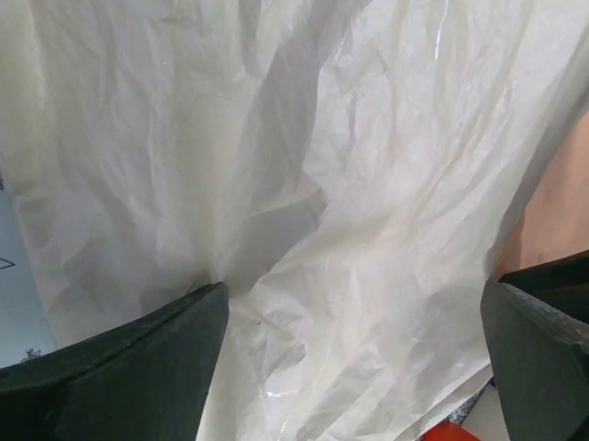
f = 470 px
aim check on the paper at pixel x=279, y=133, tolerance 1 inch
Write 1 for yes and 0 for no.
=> 0
